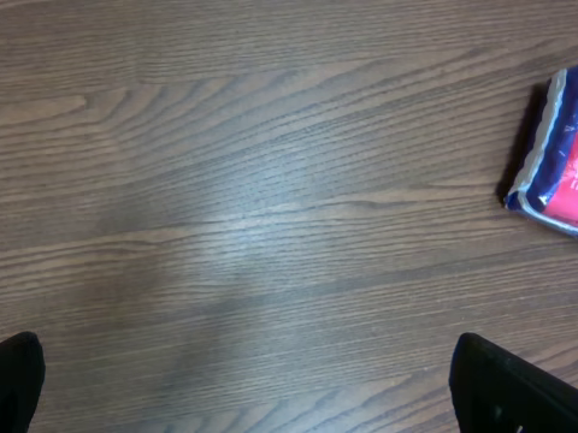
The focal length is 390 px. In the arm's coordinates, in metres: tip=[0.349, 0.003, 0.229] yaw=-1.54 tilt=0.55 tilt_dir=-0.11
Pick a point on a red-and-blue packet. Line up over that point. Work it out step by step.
Red-and-blue packet: pixel (566, 193)
Going straight down, the gripper lands at: (216, 281)
Gap right in the picture ≈ 0.274 m
Gap up in the picture ≈ 0.073 m
Picture right, in the arm's axes = (cos(yaw), sin(yaw)) = (cos(-1.54), sin(-1.54)) = (0.031, -1.000)
Picture up, in the arm's axes = (-sin(yaw), cos(yaw)) = (1.000, 0.031)
Move = gap right * picture right + gap up * picture up = 0.274 * (0.031, -1.000) + 0.073 * (1.000, 0.031) = (0.081, -0.272) m
Goal = tip + move = (0.349, 0.003) + (0.081, -0.272) = (0.430, -0.269) m
Length of the move = sqrt(0.081^2 + (-0.272)^2) = 0.284 m
Lined up before moving (within 0.02 m)? 0.284 >= 0.02, so no
